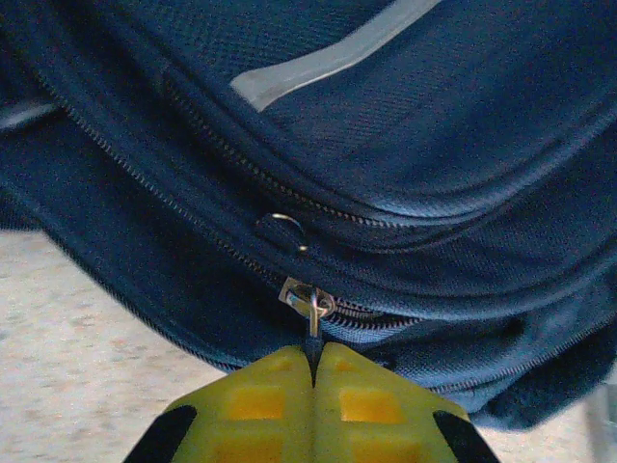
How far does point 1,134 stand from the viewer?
0.372 ft

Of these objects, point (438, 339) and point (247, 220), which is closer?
point (247, 220)

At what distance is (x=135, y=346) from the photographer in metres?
0.165

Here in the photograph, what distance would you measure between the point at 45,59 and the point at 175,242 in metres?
0.060

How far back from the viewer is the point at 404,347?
124 millimetres

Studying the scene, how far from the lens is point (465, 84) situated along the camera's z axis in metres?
0.115

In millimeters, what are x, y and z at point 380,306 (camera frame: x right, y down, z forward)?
(19, 20, 101)

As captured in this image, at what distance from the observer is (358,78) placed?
109 mm

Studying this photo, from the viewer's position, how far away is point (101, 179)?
11.9 centimetres

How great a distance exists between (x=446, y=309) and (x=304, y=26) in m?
0.093

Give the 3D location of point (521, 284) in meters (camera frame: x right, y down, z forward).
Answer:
(0.066, 0.016, 0.115)

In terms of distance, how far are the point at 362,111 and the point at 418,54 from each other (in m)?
0.029

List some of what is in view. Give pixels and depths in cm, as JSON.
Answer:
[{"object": "backpack", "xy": [405, 125], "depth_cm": 10.7}]

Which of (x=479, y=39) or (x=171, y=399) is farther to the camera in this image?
(x=171, y=399)

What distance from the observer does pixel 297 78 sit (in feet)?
0.349

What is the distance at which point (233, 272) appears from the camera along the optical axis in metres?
0.122

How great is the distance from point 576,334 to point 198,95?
0.495 feet

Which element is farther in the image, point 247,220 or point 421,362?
point 421,362
